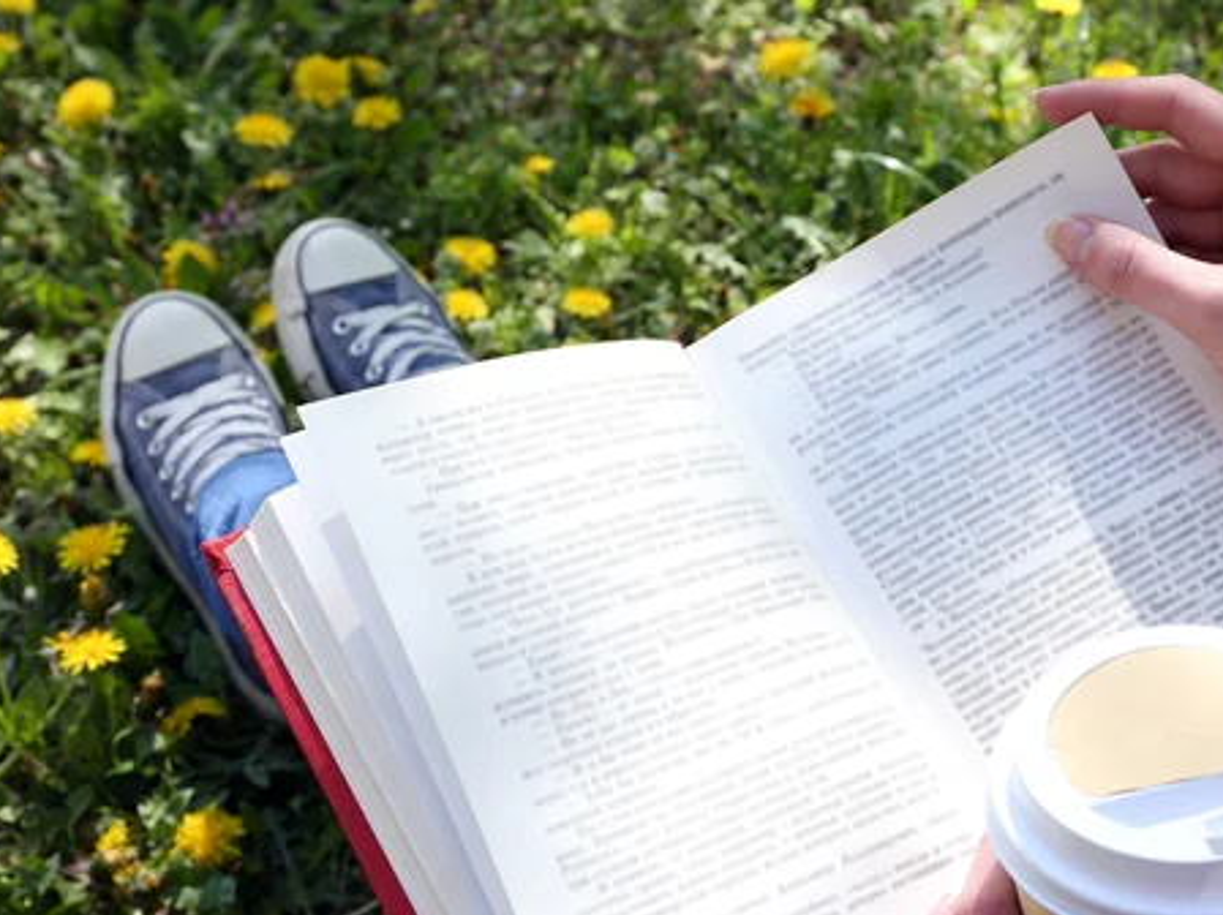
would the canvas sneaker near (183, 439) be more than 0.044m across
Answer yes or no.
yes
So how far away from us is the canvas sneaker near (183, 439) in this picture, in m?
The canvas sneaker near (183, 439) sits about 0.973m away.
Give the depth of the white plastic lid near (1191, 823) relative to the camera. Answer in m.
That's 0.567m.
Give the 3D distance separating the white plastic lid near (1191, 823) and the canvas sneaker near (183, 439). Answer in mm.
I get 559mm.
